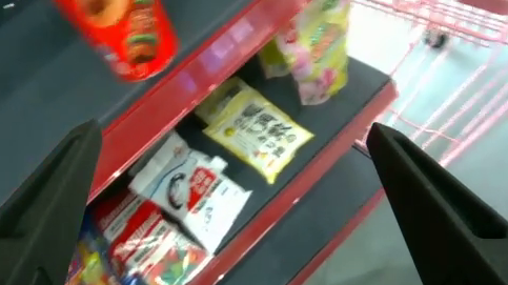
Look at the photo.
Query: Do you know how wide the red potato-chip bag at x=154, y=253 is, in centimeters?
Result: 13.8 cm.
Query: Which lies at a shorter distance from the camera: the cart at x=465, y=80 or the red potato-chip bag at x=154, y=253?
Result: The red potato-chip bag.
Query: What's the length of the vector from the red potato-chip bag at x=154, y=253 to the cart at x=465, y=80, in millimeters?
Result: 1191 mm.
